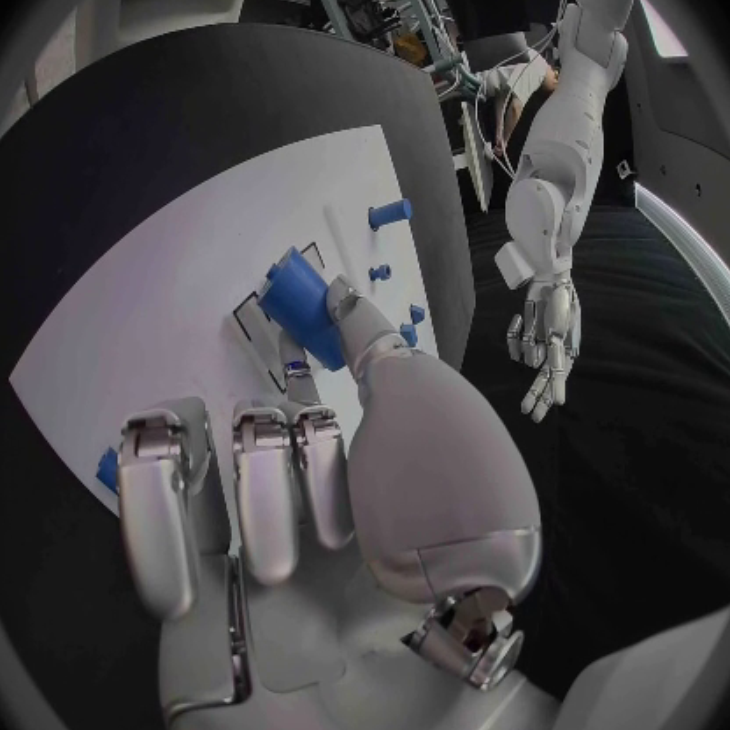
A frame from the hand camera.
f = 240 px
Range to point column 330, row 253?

~19.7 centimetres

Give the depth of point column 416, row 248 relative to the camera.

~34.9 centimetres

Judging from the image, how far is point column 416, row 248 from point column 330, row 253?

~20.1 centimetres

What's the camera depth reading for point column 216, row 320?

~12.5 centimetres

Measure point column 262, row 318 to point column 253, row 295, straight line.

~1.3 centimetres

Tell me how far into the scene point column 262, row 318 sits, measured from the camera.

~14.1 centimetres

